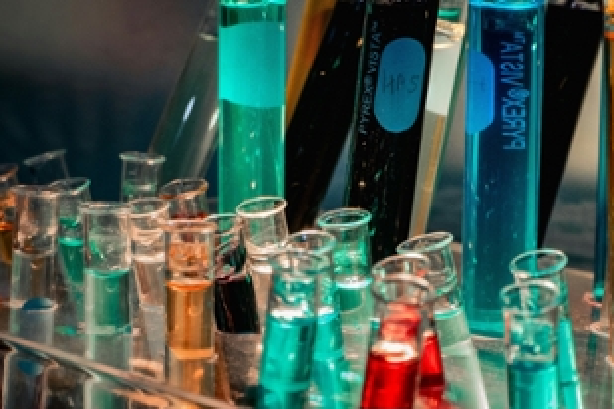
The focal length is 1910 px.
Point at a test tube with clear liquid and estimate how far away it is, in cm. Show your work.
Position in the image: (263, 239)
Edge pixels: (261, 318), (263, 197)
Span in pixels = √((263 - 261)² + (318 - 197)²) = 121 px
Physical span ≈ 3.2 cm
Depth = focal length × physical span / span in pixels = 1910 × 3.2 / 121 = 50.5 cm
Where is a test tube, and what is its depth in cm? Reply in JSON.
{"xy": [281, 400], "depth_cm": 44.8}
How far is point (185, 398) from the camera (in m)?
0.46
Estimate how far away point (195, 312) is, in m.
0.49
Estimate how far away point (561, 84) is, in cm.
51.6
